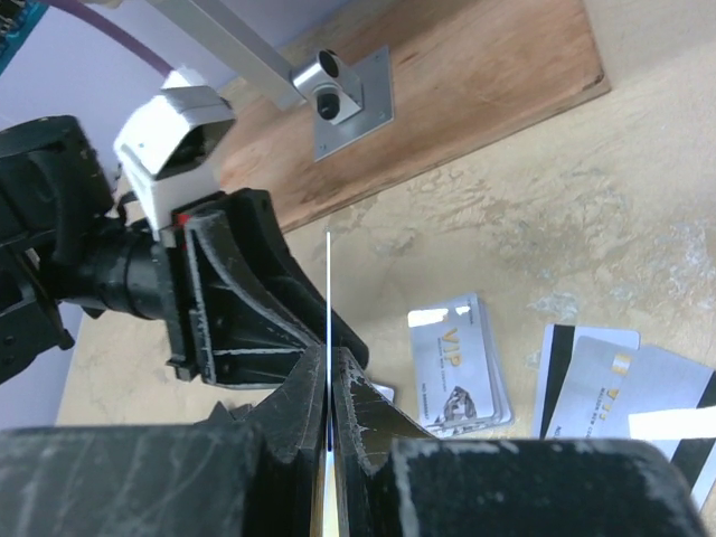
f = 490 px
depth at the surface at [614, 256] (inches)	12.2
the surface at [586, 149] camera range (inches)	13.5
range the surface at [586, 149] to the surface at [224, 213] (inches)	9.9
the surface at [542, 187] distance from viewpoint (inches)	14.0
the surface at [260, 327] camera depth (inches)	10.4
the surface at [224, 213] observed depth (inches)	9.9
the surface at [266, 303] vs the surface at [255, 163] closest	surface at [266, 303]
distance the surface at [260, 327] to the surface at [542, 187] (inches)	8.9
